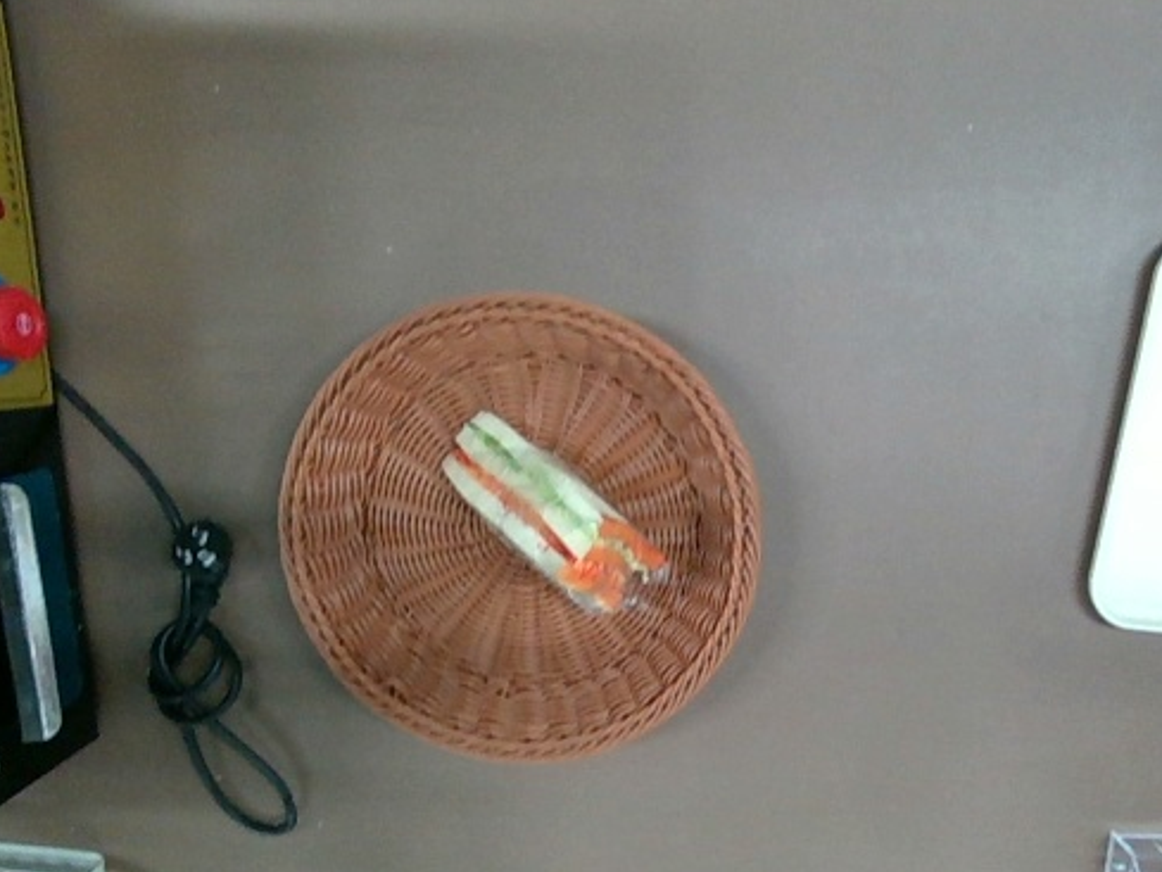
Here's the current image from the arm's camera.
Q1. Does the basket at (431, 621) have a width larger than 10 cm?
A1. Yes

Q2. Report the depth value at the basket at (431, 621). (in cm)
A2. 61.4 cm

